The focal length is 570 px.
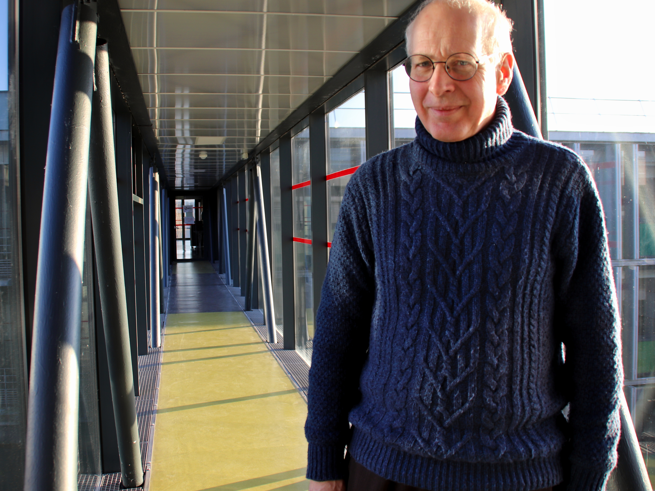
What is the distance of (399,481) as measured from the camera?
98cm

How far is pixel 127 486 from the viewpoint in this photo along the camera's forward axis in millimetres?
2896

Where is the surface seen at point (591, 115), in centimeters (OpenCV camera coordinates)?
(85, -42, 183)

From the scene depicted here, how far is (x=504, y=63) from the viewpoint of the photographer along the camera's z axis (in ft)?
3.47

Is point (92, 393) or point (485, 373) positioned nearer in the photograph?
point (485, 373)

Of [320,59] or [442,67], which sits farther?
[320,59]

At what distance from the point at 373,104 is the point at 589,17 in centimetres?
189

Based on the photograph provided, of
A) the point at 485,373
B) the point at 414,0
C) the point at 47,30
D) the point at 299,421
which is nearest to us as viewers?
the point at 485,373

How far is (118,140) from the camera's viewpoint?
4.72 metres

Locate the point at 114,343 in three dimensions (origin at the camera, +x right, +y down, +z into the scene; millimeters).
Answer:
(-939, 436, 2510)

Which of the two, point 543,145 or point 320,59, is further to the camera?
point 320,59

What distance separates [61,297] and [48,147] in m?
0.42

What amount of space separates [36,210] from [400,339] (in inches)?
55.7

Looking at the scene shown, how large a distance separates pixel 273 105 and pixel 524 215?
13.7ft

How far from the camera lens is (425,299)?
99cm

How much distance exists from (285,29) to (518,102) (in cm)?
187

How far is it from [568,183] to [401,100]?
8.87ft

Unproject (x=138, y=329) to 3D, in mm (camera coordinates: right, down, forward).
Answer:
(-1842, 823, 5536)

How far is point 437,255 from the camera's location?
983 millimetres

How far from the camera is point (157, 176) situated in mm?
8952

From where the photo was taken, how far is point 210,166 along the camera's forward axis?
1100cm

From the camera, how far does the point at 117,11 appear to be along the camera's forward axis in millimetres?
2592

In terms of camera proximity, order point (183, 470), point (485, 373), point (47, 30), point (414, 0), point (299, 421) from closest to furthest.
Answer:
point (485, 373) < point (47, 30) < point (414, 0) < point (183, 470) < point (299, 421)
